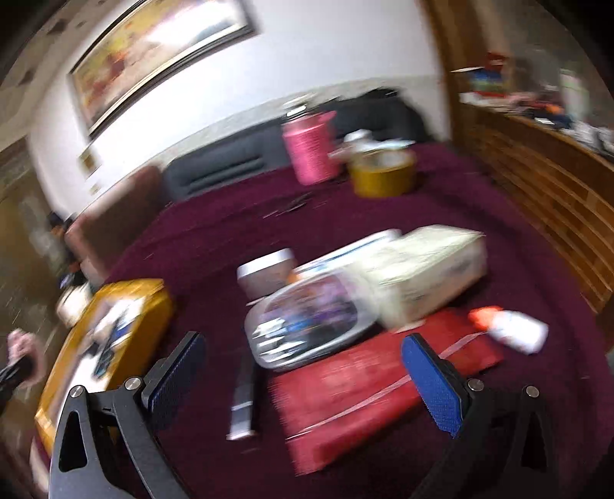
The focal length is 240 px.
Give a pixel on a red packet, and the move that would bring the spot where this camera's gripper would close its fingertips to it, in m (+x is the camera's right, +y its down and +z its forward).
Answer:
[364, 384], offset (0.042, 0.047, 0.019)

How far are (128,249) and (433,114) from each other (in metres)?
1.945

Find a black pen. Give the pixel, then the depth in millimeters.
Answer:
[243,395], 177 millimeters

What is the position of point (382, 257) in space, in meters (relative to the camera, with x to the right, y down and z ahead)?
(0.069, -0.007, 0.201)

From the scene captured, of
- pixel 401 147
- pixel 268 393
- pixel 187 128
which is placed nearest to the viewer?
pixel 268 393

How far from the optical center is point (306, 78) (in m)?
1.219

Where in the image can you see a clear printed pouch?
(307, 326)

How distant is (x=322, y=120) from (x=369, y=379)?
0.440 metres

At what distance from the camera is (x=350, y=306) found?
0.195 metres

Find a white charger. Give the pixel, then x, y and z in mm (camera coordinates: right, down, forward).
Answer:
(264, 272), at (-43, 8, 256)

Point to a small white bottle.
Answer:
(514,330)

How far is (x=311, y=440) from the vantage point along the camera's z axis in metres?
0.131

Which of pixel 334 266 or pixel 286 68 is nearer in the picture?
pixel 334 266

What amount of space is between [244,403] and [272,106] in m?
1.707

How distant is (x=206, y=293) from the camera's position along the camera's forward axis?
1.022 ft

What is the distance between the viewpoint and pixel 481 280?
0.652ft

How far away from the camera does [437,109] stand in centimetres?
124.2

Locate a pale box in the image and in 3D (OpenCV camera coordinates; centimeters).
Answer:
(422, 272), at (8.8, 0.5, 15.9)

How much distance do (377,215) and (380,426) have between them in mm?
286

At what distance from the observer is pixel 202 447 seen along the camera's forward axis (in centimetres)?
14.9

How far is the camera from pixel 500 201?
267 mm

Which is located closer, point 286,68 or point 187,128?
point 286,68

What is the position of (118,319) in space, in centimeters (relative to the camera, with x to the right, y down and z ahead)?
(-31.6, 9.2, 30.3)
